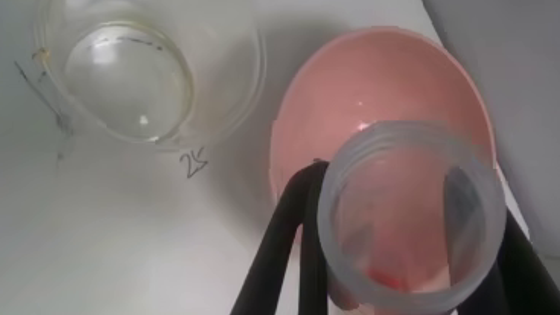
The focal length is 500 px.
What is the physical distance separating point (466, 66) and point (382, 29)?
13.8cm

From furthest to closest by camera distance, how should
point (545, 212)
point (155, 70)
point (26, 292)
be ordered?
point (545, 212) → point (155, 70) → point (26, 292)

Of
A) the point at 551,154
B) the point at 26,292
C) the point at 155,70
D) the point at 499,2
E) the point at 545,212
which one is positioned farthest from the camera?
the point at 545,212

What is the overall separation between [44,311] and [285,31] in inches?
8.31

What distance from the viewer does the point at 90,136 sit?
27.8 centimetres

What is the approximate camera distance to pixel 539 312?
2.97 inches

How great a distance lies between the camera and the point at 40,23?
272 mm

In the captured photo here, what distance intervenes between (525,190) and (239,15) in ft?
0.883

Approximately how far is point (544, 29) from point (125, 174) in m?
0.265

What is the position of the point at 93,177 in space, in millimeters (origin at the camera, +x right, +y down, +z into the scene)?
(-98, 11, 278)

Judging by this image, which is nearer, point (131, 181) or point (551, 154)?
point (131, 181)

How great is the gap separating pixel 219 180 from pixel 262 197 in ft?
0.094

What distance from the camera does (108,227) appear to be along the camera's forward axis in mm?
280

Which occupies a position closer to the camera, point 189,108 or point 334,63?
point 334,63

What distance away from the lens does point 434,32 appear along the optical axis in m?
0.372

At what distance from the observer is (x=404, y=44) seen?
0.278 m

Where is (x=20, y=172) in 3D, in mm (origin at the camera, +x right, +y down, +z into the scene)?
(-128, 9, 266)

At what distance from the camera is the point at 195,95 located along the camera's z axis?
0.300m

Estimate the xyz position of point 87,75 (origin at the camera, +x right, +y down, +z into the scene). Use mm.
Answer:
(-99, -42, 278)

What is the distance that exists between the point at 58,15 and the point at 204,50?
7.5 centimetres

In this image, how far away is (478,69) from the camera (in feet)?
1.187

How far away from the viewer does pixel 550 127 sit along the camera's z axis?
13.23 inches

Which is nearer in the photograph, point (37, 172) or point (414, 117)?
point (37, 172)
